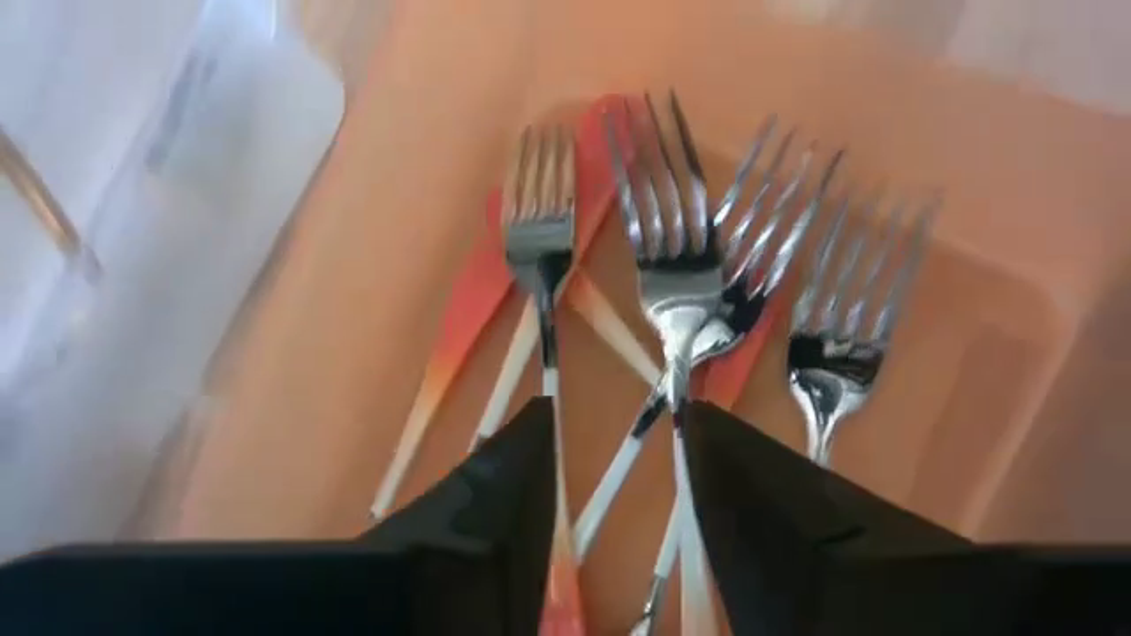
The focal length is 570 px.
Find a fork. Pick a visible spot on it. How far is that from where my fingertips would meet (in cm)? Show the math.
Where the fingertips would meet: at (623, 423), depth ≈ 11.0 cm
Fork: at (838, 347), depth ≈ 16.2 cm
Forward = object depth - fingertip depth = 16.2 - 11.0 = 5.2 cm
Right of the fingertips ≈ 6.6 cm
Down from the fingertips ≈ -1.2 cm
Total distance = √(forward² + right² + down²) = √(5.2² + 6.6² + (-1.2)²) = 8.5 cm
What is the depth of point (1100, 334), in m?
0.15
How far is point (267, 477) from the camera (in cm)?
20.2
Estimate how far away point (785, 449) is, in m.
0.08
